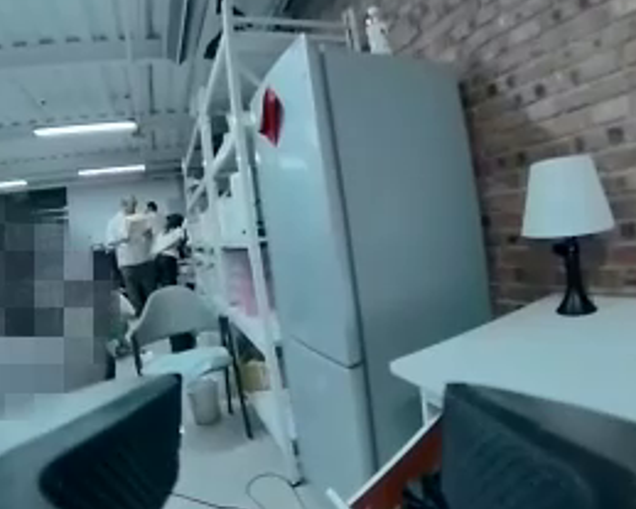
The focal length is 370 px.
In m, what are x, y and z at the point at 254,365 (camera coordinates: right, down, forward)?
(-0.328, 0.580, 1.900)

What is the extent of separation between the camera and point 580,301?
2.529 ft

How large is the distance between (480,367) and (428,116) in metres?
0.71

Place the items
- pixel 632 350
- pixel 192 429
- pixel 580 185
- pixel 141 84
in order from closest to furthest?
pixel 632 350 → pixel 580 185 → pixel 192 429 → pixel 141 84

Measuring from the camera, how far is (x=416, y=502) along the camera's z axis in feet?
2.04

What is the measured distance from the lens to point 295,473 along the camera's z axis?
1.43m

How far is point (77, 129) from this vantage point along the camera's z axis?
3661 mm

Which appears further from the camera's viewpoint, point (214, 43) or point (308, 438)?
point (214, 43)

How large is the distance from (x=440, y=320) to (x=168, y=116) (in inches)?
167.56

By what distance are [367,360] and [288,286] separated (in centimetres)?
37.2

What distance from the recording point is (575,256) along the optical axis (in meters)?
0.78

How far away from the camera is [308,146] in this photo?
89.4 centimetres

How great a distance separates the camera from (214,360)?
1.80 m

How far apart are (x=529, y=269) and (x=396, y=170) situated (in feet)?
1.71

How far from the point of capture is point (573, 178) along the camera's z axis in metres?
0.70

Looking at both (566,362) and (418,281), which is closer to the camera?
(566,362)

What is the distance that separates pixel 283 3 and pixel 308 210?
1.91m

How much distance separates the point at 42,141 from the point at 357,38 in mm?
4334

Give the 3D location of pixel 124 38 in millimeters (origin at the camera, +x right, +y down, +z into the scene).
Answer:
(-1764, -1907, 2718)

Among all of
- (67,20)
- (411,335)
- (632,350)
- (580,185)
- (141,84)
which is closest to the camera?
(632,350)

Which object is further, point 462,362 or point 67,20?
point 67,20

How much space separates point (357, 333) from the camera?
914 millimetres

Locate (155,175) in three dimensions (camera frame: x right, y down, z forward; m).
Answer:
(-2.004, -0.934, 4.230)
